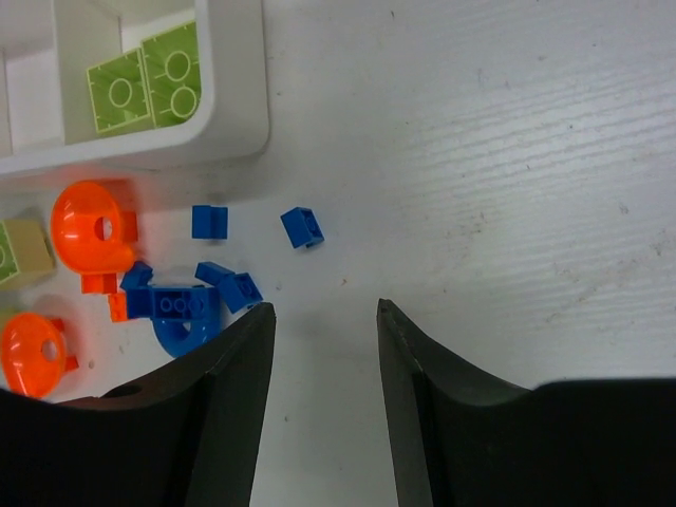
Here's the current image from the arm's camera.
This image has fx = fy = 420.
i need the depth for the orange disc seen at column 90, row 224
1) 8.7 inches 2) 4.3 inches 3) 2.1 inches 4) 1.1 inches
1
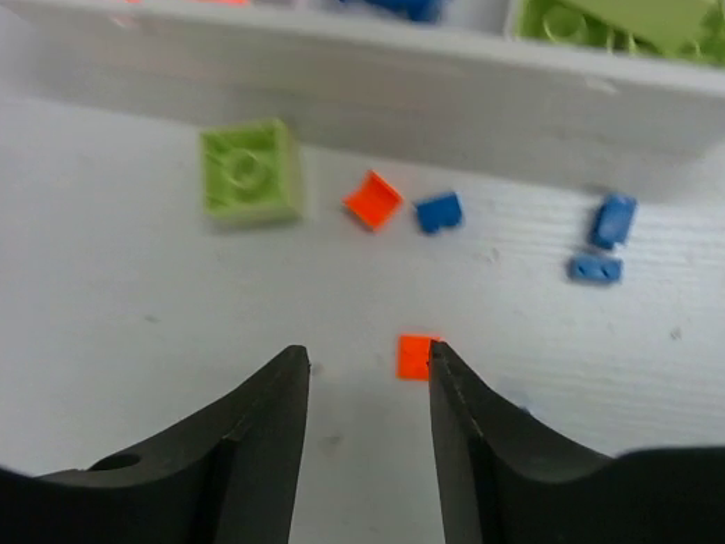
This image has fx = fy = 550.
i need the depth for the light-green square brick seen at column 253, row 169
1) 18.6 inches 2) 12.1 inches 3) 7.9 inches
3
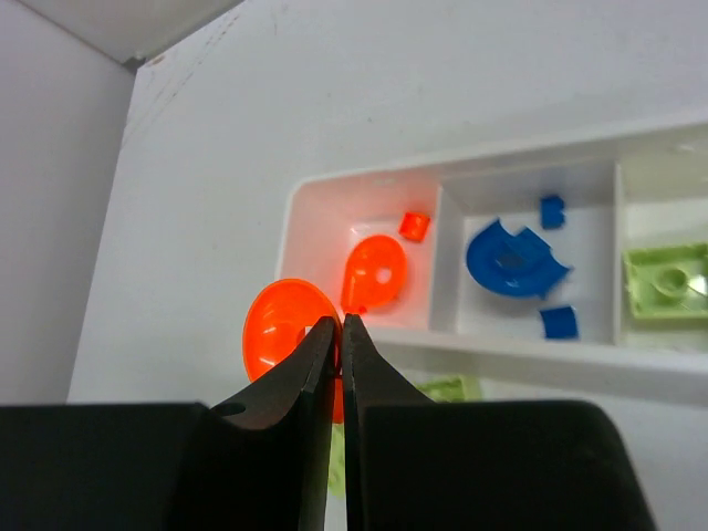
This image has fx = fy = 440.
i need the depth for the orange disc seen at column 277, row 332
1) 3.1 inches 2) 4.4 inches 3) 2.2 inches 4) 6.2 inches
4
